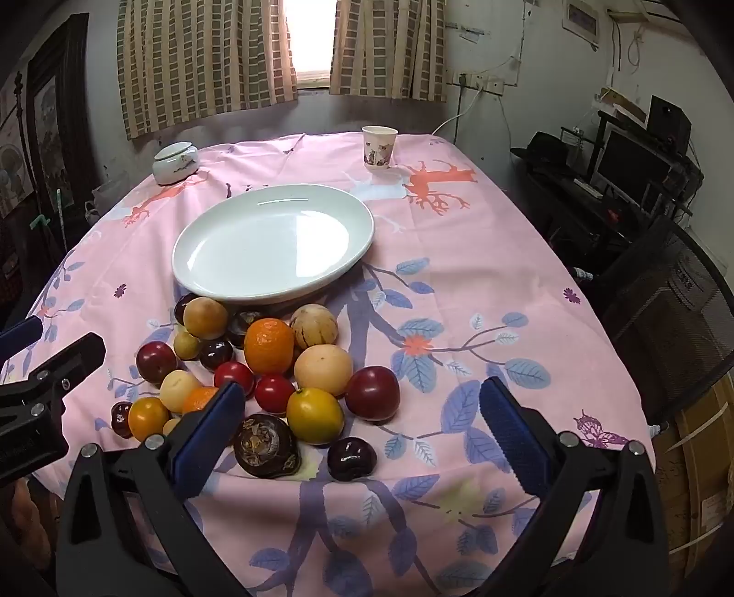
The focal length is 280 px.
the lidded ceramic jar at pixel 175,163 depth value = 526 millimeters.
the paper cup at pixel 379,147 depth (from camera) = 504 millimeters.
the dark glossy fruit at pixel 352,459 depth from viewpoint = 160 millimeters.
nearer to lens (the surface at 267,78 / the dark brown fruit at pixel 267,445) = The dark brown fruit at pixel 267,445.
